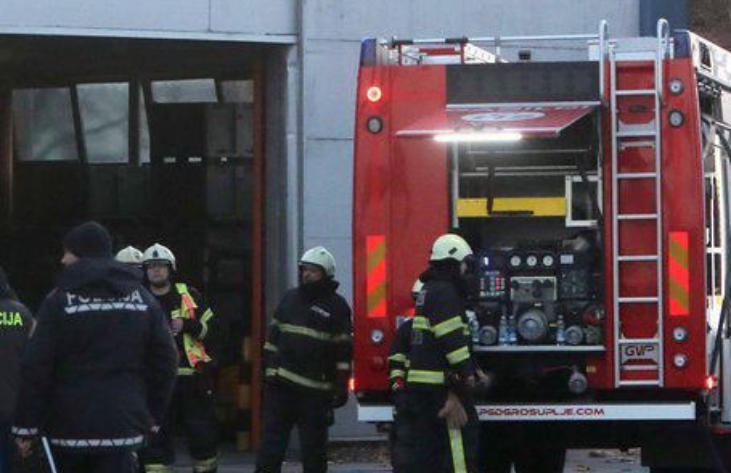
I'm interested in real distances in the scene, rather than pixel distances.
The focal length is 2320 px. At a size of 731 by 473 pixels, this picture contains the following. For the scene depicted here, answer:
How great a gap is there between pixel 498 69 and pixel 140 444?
23.1ft

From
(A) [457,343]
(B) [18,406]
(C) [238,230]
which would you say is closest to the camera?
(B) [18,406]

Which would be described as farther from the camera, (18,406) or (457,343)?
(457,343)

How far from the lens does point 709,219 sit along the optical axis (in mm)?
16531

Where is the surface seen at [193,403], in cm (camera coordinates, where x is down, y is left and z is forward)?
(122, 126, 1703)

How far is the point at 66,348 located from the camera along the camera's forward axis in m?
9.61

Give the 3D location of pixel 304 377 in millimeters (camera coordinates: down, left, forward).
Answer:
(1013, 440, 16711)

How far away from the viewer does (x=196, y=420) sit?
17.2 meters

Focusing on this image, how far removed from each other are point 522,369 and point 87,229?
690 centimetres

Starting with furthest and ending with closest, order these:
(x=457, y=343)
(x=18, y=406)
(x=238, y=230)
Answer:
(x=238, y=230), (x=457, y=343), (x=18, y=406)

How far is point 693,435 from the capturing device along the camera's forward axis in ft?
53.3

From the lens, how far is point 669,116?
15.8 metres

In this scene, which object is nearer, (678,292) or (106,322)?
(106,322)

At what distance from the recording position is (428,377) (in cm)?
1551

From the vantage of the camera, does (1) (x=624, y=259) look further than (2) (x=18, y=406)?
Yes

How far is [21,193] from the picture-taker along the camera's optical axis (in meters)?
26.2

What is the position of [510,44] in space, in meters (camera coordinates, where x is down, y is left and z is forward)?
(-1.49, -1.12, 18.05)

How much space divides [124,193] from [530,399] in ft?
32.6

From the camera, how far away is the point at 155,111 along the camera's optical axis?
2460 centimetres

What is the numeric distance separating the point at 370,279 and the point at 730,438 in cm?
298

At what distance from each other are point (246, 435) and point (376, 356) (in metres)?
6.67

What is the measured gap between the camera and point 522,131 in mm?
15319

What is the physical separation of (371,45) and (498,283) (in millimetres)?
1920
